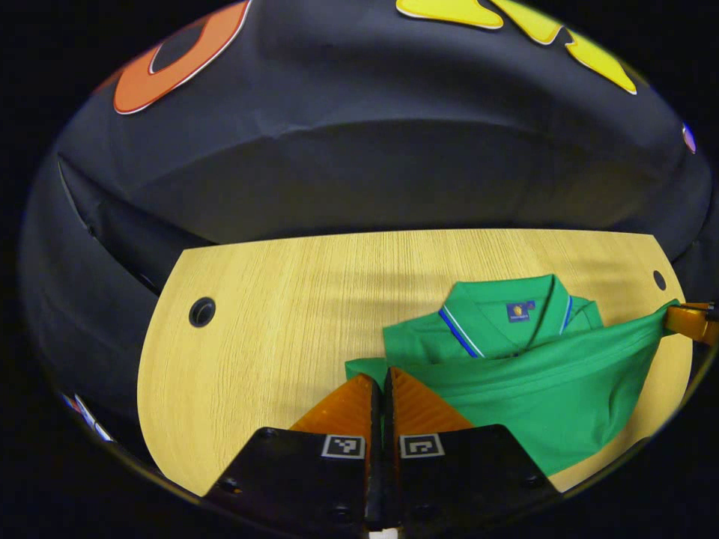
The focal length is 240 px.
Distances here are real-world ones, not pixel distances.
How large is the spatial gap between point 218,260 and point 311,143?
0.866ft

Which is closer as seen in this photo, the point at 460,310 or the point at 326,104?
the point at 326,104

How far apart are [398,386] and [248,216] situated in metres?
0.299

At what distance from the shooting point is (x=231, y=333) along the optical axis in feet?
0.849

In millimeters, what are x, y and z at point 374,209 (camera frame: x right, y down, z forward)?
(18, -82, 282)

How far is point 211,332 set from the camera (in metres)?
0.263

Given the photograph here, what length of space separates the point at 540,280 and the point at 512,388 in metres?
0.147

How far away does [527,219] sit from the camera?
0.263 m

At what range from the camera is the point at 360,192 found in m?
0.257

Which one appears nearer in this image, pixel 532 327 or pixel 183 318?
pixel 532 327

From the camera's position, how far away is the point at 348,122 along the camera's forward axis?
177mm

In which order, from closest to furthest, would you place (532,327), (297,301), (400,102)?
(400,102) → (532,327) → (297,301)

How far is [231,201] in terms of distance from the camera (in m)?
0.274

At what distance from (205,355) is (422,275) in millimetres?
297

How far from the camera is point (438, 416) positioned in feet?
0.257

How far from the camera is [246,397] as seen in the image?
0.206 meters

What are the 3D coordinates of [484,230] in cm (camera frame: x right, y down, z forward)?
(16.7, -6.1, 28.9)

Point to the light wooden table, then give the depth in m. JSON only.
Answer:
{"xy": [267, 314], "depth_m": 0.268}
